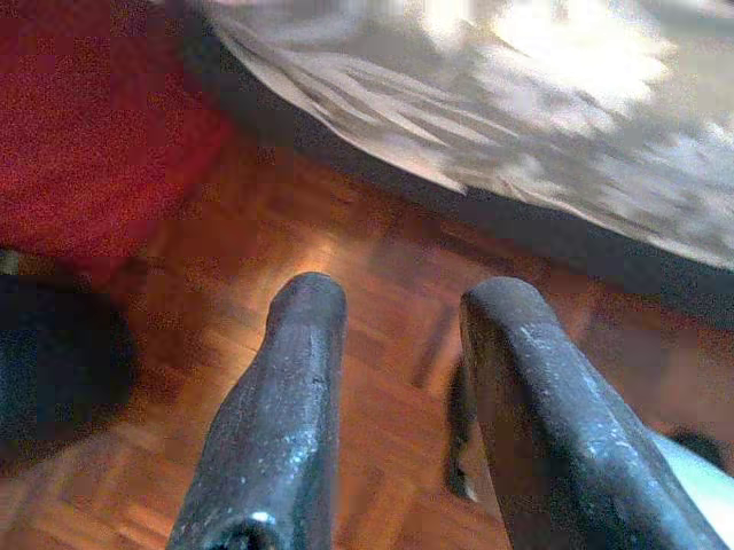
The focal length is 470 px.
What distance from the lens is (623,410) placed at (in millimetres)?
60

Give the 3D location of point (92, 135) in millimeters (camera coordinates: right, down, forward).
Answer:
(-279, -143, 465)

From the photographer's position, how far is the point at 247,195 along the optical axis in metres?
0.660

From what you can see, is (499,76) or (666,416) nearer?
(499,76)

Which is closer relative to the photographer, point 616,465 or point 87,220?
point 616,465

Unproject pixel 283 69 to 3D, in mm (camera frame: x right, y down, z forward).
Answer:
(-74, -182, 403)

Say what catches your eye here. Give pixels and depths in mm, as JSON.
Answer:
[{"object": "wooden floor", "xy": [344, 228], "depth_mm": 654}]

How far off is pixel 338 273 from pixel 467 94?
361mm

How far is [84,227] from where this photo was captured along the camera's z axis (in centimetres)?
54.3

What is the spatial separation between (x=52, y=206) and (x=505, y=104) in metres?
0.459

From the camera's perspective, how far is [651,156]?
1.045ft

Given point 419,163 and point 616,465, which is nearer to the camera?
point 616,465

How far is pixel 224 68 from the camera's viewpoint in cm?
45.4

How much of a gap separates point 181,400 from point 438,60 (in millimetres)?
554

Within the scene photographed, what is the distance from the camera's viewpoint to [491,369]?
0.275ft

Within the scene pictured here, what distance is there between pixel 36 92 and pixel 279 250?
1.074 feet

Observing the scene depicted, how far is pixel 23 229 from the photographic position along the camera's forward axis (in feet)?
1.565

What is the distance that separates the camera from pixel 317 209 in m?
0.657
